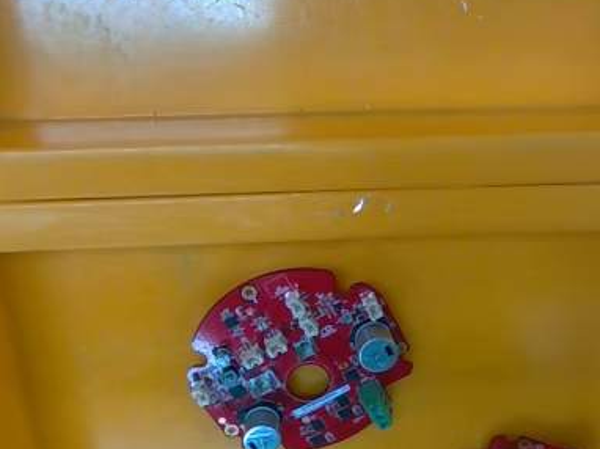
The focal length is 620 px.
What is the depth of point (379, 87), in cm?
23.7
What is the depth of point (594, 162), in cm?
18.6
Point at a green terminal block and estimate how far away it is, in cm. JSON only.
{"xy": [374, 401], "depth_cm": 26.6}
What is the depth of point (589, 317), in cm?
27.2
